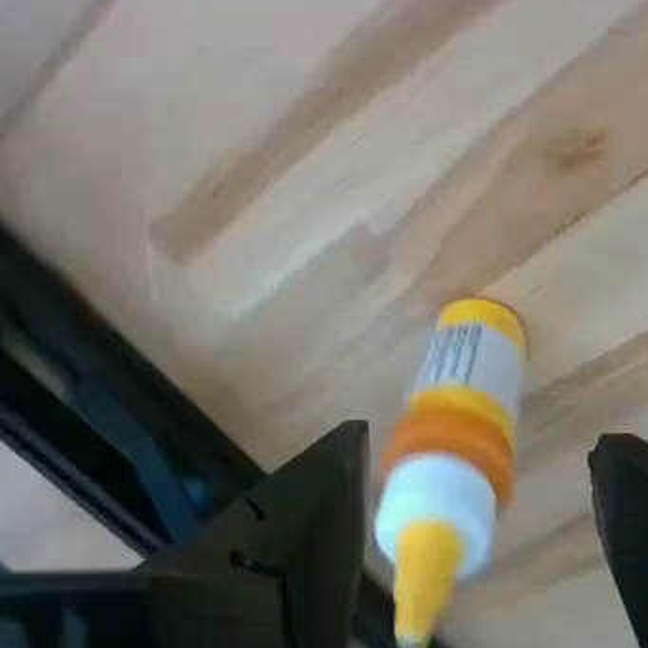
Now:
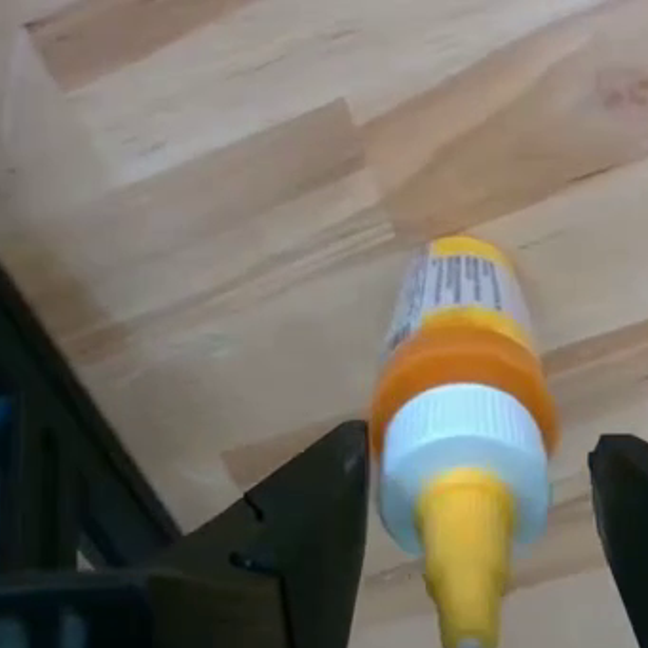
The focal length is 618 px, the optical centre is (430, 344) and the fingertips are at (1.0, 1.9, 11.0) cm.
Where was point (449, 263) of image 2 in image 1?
[445, 336]
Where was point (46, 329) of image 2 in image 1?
[216, 423]
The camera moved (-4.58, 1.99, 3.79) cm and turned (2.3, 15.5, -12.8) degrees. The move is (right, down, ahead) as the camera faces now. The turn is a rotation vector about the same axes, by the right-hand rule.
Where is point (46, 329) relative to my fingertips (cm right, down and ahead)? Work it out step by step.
Match in image 1: (216, 423)
Lens distortion: small
Corrected for the turn = (216, 423) rotated by (-2.3, -15.5, 12.8) degrees = (-15, 384)
Shift in x = -15 − 46 = -61 px
Pixels from centre = -15 − 430 = -445 px
Depth = (focal length × move right − pixels from centre × move ahead) ÷ shift = (618 × (-4.58) − (-445) × 3.79) ÷ (-61) = (-2830.44 − (-1686.55)) ÷ (-61) = -1143.89 ÷ (-61) = 18.8 cm
Right of the camera ≈ -11.9 cm
Down from the camera ≈ -0.5 cm
Offset = (right, down, depth) − fingertips = (-11.9, -0.5, 18.8) − (1.0, 1.9, 11.0) = (-12.9, -2.4, 7.8) cm
Between the fingers? no
